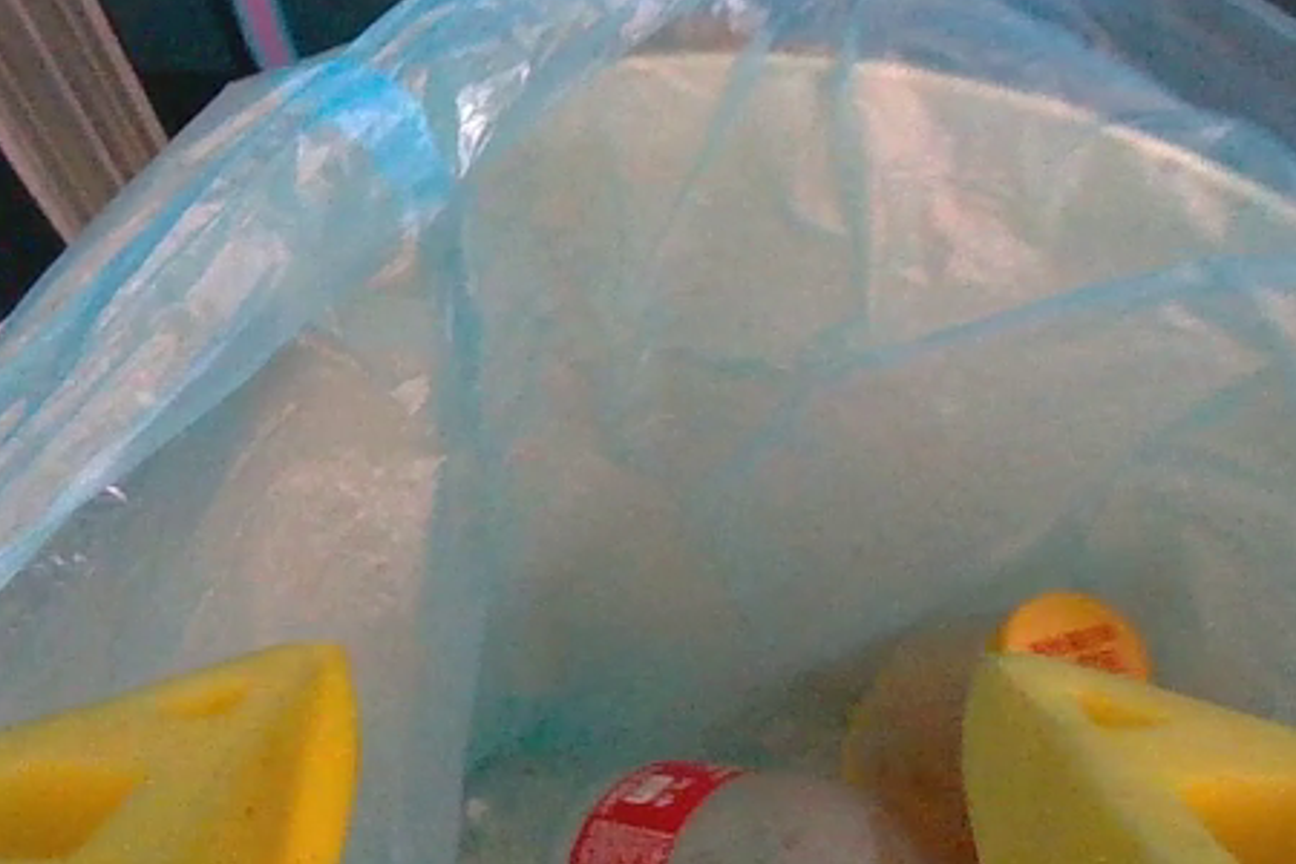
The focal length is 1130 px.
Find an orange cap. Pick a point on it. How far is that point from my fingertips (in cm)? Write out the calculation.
Where the fingertips would meet: pixel (654, 709), depth ≈ 9.3 cm
Orange cap: pixel (1072, 629), depth ≈ 22.6 cm
Forward = object depth - fingertip depth = 22.6 - 9.3 = 13.3 cm
Right of the fingertips ≈ 8.6 cm
Down from the fingertips ≈ 3.3 cm
Total distance = sqrt(forward^2 + right^2 + down^2) = sqrt(13.3^2 + 8.6^2 + 3.3^2) = 16.2 cm
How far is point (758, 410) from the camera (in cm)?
23.7
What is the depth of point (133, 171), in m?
0.44
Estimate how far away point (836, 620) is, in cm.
25.4
